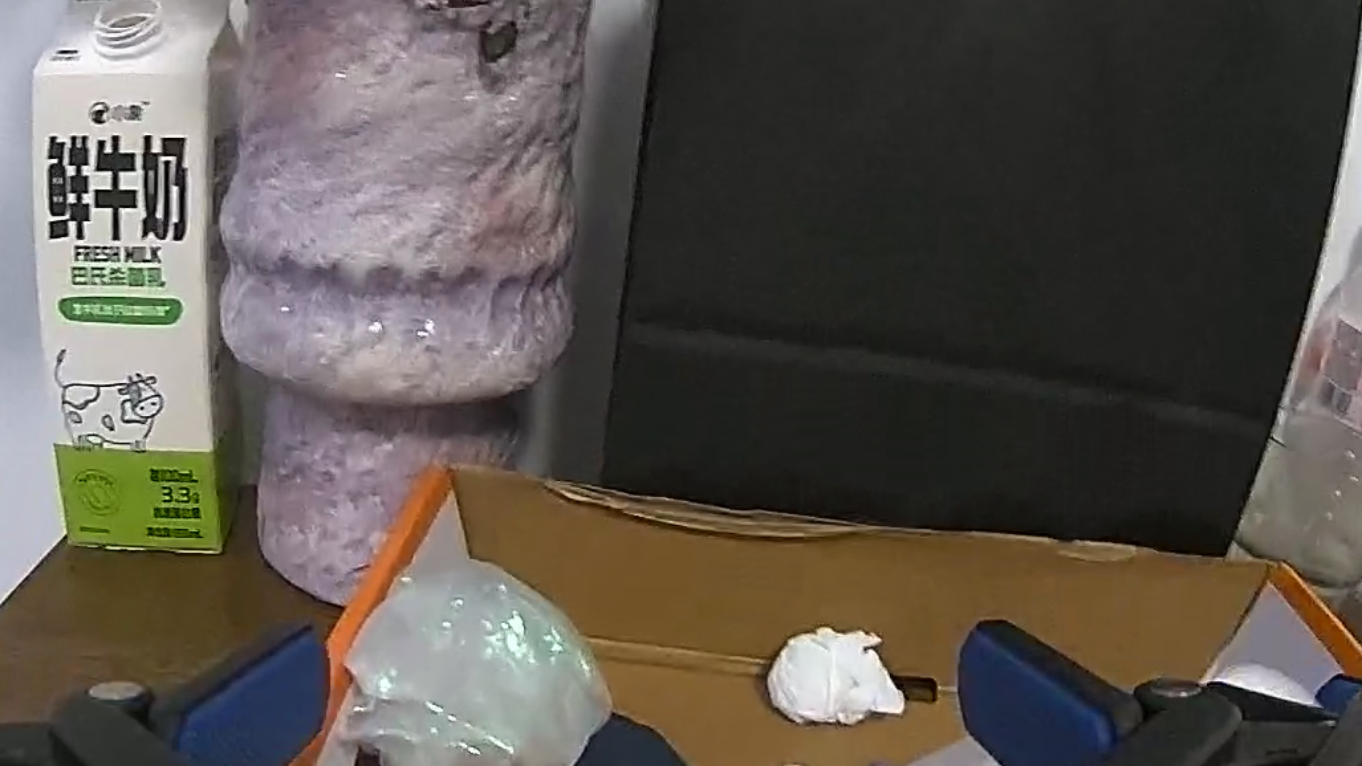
Query: Is the crumpled white tissue less likely than the milk carton at column 131, row 268 to fit entirely within the robot hand?
Result: No
Query: If the black paper bag at column 988, row 163 is the target, which direction of camera turn would worsen the aim, right or left?
Result: Left
Query: True or false: the crumpled white tissue is not larger than the black paper bag at column 988, row 163 in real life?
Result: True
